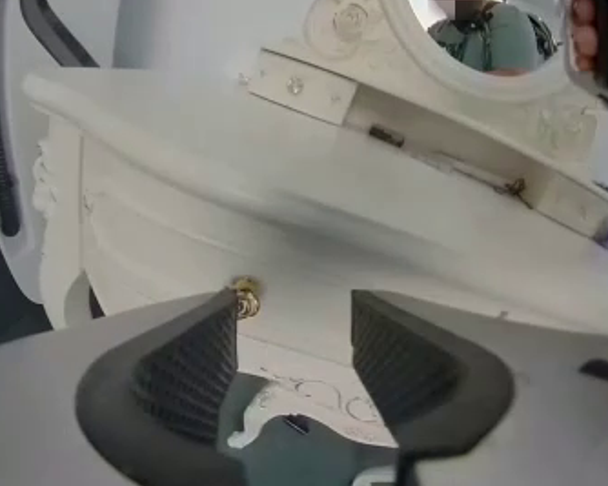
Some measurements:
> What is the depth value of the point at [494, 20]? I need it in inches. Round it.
15 inches
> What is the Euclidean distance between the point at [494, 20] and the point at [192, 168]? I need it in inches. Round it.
25 inches
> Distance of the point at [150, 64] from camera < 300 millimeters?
no
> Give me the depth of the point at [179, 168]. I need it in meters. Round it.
0.16 meters
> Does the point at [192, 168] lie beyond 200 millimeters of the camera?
no
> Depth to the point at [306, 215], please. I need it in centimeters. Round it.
17 centimeters
